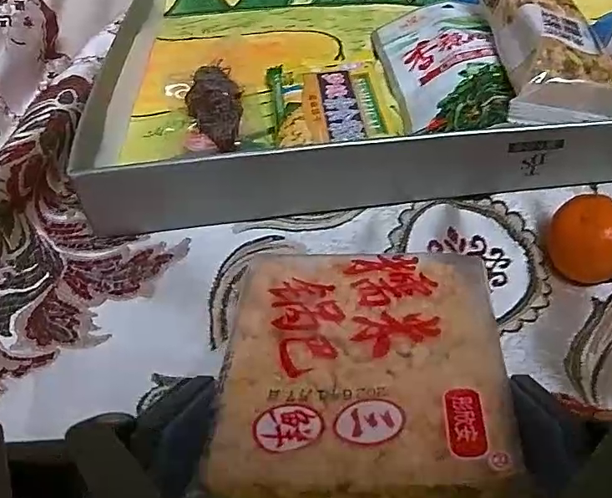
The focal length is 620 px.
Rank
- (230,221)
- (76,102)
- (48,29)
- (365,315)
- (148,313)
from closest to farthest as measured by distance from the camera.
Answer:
(365,315) → (148,313) → (230,221) → (76,102) → (48,29)

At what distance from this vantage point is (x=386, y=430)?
0.13 m

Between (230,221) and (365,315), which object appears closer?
(365,315)

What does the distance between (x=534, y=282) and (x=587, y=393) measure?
5.6cm

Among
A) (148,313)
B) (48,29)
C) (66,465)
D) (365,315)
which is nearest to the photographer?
(66,465)

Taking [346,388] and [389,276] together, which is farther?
[389,276]

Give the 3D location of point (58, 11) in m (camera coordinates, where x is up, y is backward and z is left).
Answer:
(0.159, -0.375, 0.171)

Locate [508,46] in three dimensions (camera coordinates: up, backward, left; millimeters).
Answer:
(95, -268, -93)

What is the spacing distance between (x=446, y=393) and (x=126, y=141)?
8.53 inches

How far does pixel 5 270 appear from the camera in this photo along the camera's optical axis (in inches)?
8.88

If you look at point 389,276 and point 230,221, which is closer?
point 389,276

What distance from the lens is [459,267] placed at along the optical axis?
180mm

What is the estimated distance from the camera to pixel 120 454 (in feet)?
0.29

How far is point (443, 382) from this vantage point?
14.1 cm

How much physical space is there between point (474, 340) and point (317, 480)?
0.186 ft

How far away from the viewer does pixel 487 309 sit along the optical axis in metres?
0.16

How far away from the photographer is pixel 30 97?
33.5cm

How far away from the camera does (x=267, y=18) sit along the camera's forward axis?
1.247 feet

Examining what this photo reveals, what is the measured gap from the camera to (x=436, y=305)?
16.6 cm

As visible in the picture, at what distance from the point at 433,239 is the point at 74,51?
0.28 metres

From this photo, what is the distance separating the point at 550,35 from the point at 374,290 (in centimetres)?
14.6

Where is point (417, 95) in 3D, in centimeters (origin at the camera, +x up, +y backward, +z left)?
(7.5, -29.2, -5.3)

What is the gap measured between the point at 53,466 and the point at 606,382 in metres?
0.15
